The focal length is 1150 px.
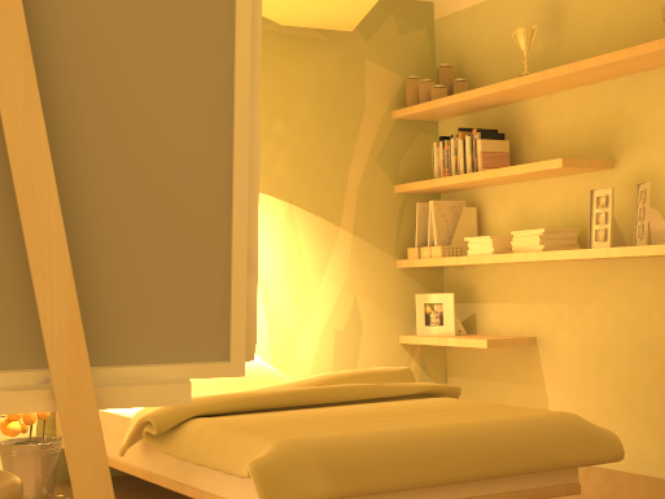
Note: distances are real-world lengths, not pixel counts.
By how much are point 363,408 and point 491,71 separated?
2.52m

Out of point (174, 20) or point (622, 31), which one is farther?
point (622, 31)

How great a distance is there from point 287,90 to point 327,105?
0.80 feet

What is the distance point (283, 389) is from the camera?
4041mm

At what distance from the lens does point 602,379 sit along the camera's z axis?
17.2 ft

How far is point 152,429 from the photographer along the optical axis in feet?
12.4

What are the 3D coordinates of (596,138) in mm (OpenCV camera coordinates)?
(1199, -508, 5255)

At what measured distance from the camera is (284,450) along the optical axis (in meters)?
3.17

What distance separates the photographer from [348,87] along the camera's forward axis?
238 inches

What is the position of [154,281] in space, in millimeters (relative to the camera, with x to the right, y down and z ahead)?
(-238, 43, 1537)

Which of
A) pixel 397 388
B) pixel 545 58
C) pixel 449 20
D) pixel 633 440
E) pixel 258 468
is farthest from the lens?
pixel 449 20

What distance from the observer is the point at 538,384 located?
18.5ft

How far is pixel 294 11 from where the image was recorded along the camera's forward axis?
17.7 feet

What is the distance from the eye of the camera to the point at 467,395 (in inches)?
241

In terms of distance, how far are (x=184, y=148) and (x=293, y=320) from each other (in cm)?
434

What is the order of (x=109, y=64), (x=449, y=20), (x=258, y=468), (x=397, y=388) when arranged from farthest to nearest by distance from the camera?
(x=449, y=20) → (x=397, y=388) → (x=258, y=468) → (x=109, y=64)

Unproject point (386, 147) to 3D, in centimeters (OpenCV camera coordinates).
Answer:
(29, -55, 615)

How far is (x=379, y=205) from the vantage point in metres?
6.11

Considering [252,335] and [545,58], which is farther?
[545,58]

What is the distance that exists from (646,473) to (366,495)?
2.18 m

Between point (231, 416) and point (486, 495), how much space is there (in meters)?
0.88

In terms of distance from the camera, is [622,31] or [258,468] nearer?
[258,468]

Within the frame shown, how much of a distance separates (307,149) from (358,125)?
34 centimetres
